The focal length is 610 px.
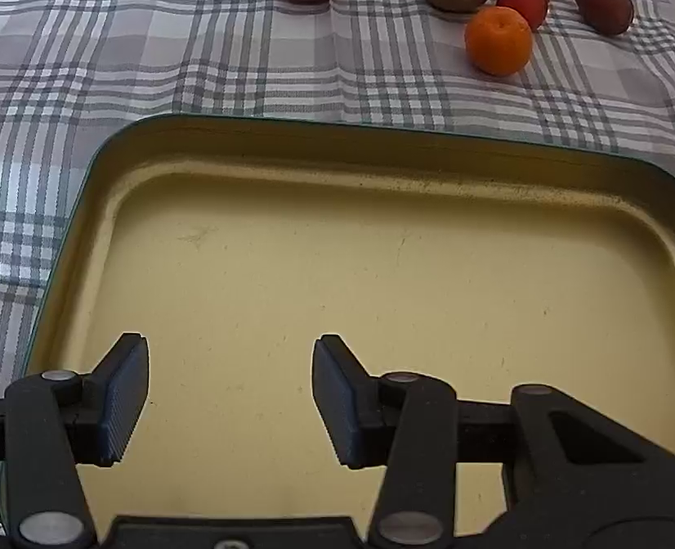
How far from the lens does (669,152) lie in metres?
0.31

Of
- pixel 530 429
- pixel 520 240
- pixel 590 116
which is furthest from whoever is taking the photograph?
pixel 590 116

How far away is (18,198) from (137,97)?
3.23 inches

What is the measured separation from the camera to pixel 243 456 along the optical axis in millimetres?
222

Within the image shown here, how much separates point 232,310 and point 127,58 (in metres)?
0.16

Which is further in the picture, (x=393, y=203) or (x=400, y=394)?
(x=393, y=203)

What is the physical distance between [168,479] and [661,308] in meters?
0.25

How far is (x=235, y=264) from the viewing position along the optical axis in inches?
10.35

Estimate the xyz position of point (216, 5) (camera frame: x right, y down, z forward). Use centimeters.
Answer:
(-7.0, -16.4, 34.0)

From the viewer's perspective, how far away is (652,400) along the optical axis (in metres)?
0.26

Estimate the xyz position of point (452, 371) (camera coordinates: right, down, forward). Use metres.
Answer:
(0.049, 0.041, 0.254)

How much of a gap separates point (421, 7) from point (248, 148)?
156 mm

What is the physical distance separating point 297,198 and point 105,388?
194 millimetres

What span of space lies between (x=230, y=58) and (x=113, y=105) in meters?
0.07

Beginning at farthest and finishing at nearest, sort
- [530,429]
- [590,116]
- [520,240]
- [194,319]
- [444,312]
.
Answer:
[590,116], [520,240], [444,312], [194,319], [530,429]

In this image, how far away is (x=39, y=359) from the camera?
0.20 meters

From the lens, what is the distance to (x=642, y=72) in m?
0.34

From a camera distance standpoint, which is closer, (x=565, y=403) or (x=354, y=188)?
(x=565, y=403)

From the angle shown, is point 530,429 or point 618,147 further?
point 618,147

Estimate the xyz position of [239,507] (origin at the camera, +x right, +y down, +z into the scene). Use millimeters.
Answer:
(-33, 87, 213)

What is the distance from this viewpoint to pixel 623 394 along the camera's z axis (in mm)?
258

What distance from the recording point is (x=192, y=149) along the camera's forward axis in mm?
282

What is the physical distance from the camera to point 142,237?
260 mm
